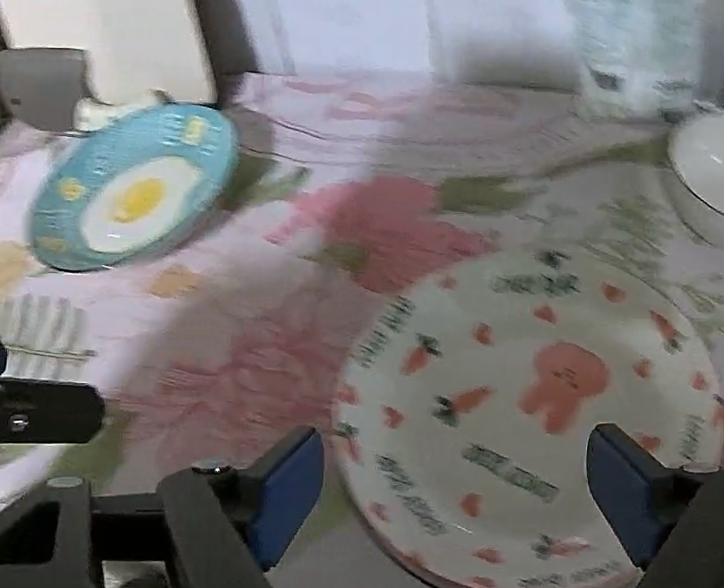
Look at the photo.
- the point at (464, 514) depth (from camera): 31.2 centimeters
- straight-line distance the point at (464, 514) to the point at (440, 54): 40.9 centimeters
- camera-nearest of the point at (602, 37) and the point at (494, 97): the point at (602, 37)
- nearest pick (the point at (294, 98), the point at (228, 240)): the point at (228, 240)
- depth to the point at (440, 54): 56.3 centimeters
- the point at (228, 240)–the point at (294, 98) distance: 17.5 centimeters
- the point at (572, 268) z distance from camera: 37.2 centimeters
